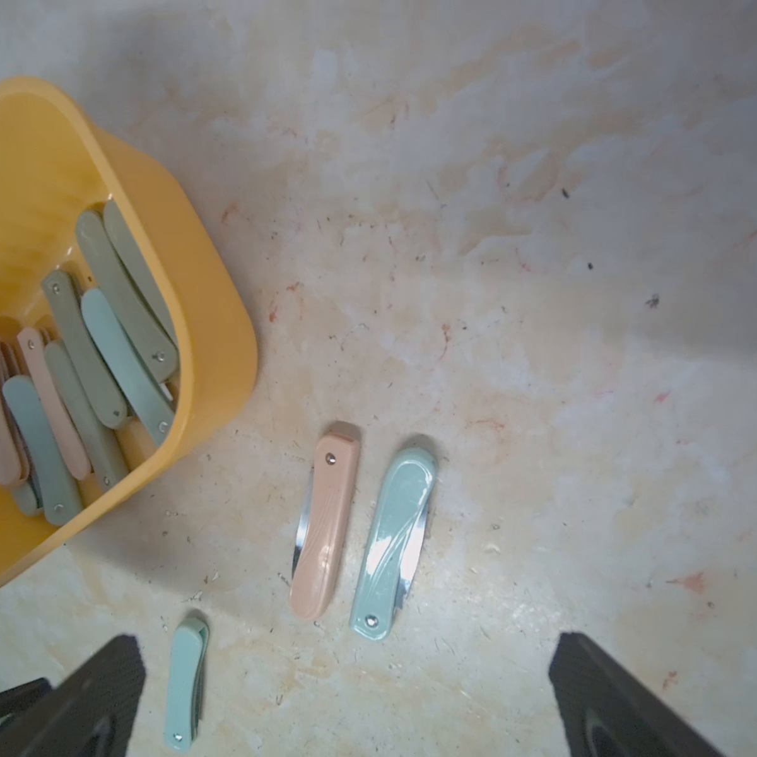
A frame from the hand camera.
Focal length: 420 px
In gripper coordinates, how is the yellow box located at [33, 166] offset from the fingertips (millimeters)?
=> Left 154 mm, up 91 mm, forward 164 mm
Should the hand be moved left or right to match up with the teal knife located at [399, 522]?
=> Right
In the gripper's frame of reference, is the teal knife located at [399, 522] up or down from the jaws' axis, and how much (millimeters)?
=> Down 49 mm
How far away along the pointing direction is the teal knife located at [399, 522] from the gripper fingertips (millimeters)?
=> 92 mm
